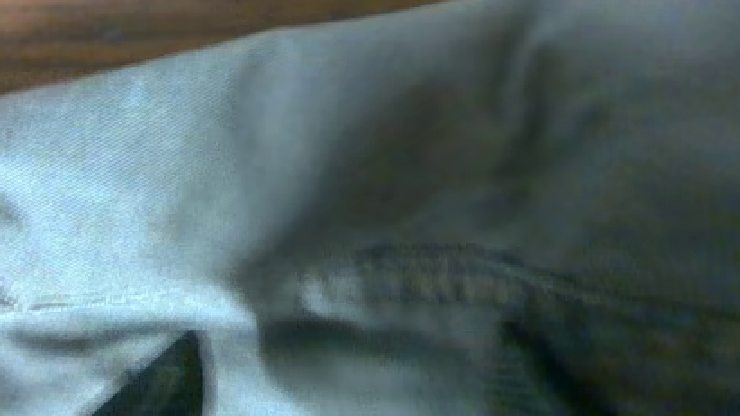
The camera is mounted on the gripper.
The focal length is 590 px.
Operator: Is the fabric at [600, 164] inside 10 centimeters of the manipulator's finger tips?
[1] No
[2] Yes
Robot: 2
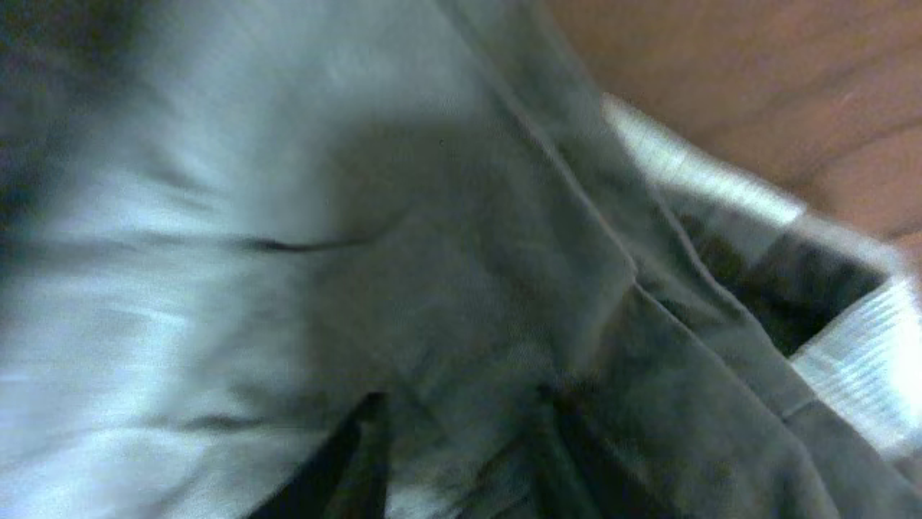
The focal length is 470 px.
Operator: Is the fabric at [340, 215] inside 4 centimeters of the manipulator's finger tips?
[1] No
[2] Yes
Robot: 1
